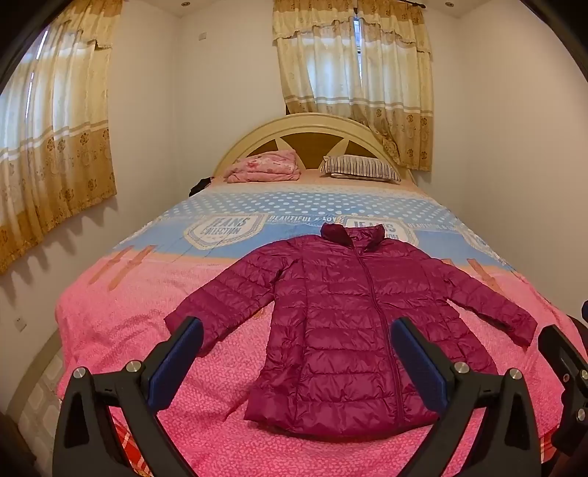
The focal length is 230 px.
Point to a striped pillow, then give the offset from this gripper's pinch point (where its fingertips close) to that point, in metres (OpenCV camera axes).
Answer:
(362,168), offset (0.514, -0.683, 1.476)

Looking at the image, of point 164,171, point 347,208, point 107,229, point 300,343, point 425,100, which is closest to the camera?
point 300,343

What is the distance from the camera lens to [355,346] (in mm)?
355

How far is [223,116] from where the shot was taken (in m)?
1.825

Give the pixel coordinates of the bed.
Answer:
(110,323)

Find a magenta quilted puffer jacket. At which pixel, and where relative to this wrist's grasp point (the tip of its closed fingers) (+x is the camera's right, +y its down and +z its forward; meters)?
(342,323), offset (0.086, 0.097, 0.269)

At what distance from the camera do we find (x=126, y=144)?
130.3 cm

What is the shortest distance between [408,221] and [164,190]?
2145 mm

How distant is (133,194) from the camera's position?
1516mm

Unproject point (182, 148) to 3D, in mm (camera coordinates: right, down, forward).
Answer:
(-1205, -1108, 1999)

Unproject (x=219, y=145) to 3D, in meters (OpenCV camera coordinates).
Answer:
(-0.754, -1.051, 1.964)

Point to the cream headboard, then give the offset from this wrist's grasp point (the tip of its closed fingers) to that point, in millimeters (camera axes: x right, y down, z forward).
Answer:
(312, 127), offset (150, -1134, 1635)

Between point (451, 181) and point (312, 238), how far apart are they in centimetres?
198.3

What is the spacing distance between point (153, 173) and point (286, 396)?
218.6 centimetres

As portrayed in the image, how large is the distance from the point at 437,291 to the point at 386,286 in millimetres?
126

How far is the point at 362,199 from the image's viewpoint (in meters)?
1.162

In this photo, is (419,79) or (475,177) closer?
(419,79)

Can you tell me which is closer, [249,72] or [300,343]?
[300,343]

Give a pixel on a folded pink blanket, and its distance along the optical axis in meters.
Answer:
(263,167), 1.577 meters

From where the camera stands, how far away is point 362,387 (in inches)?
11.24

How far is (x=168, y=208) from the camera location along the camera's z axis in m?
2.057

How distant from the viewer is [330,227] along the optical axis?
0.676 m
